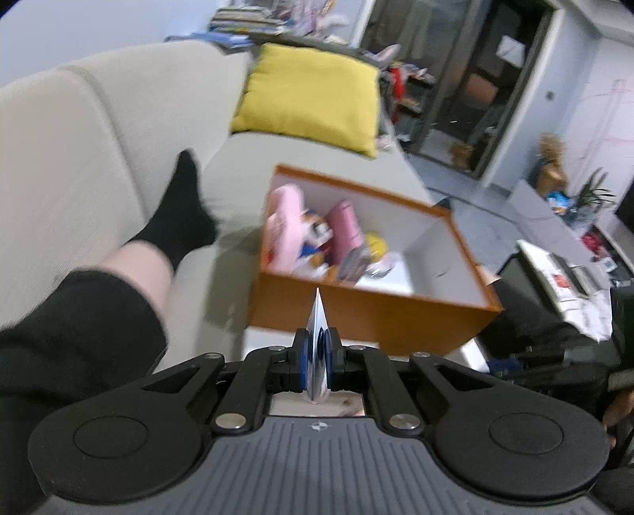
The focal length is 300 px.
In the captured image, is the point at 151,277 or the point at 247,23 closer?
the point at 151,277

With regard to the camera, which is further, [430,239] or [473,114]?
[473,114]

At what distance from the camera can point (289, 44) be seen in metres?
0.981

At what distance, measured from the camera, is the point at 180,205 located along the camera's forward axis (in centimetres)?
42.1

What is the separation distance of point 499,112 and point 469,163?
2.769 feet

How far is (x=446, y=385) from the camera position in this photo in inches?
2.80

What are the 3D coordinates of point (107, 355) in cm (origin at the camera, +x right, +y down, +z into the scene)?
(-15.7, 6.7, 17.2)

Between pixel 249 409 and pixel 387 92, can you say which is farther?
pixel 387 92

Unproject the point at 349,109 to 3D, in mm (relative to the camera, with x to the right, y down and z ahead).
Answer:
(97, -480, 827)

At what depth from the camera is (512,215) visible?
7.494ft

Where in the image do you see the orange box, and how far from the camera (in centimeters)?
[369, 317], 29.8 centimeters

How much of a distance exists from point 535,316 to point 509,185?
288.1cm

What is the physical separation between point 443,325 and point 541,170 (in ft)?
9.314

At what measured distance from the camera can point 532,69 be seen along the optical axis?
1.826 m

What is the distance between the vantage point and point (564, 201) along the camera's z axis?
6.239ft

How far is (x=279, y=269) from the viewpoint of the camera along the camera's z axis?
0.355 meters

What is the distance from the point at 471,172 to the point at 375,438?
3.307 metres

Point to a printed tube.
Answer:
(317, 341)

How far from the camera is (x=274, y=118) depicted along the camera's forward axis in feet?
2.541
